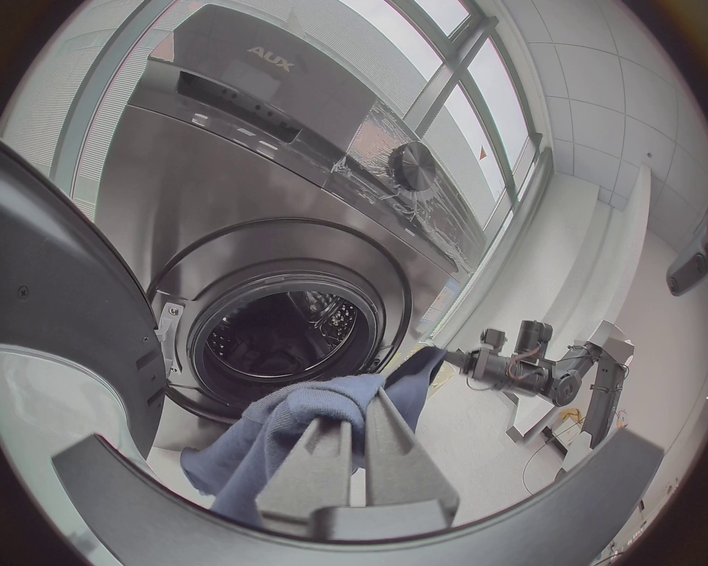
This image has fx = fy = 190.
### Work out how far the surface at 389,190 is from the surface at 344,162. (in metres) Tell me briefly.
0.063 m

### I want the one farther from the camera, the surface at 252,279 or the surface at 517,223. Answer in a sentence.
It's the surface at 517,223.

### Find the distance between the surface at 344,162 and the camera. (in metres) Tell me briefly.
0.173 m or so.

